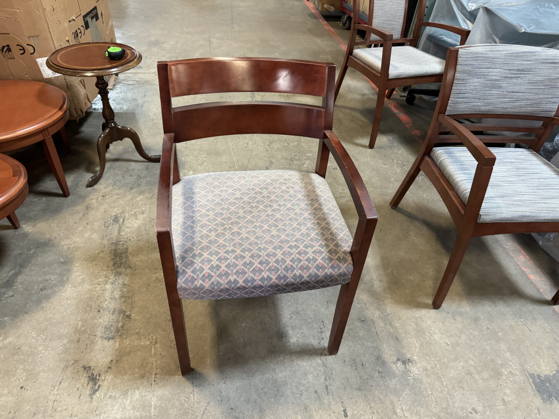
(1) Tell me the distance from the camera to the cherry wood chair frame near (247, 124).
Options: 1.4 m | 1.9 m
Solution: 1.4 m
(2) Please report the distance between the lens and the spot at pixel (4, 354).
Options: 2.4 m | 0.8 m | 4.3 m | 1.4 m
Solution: 1.4 m
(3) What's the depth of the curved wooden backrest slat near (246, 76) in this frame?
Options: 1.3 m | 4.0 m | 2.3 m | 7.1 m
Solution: 1.3 m
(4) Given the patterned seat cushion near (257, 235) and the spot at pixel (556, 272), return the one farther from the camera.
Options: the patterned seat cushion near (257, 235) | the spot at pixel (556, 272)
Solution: the spot at pixel (556, 272)
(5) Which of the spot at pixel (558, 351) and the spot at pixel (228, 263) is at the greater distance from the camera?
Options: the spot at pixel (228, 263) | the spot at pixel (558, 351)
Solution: the spot at pixel (558, 351)
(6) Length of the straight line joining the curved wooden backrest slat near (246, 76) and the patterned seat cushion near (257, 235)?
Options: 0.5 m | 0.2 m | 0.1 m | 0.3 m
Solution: 0.5 m
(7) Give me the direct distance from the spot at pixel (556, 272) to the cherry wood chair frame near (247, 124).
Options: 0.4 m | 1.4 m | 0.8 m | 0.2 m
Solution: 1.4 m
